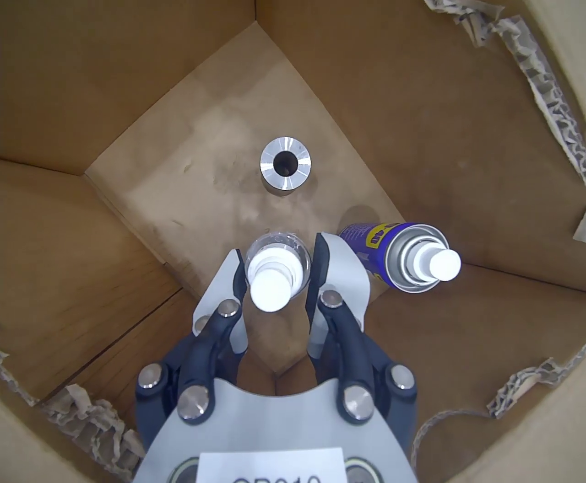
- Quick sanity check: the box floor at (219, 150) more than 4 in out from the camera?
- Yes
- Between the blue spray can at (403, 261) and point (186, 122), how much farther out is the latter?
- 3.0 in
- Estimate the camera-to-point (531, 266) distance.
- 5.3 in
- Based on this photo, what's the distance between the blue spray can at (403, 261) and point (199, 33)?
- 9.2 in
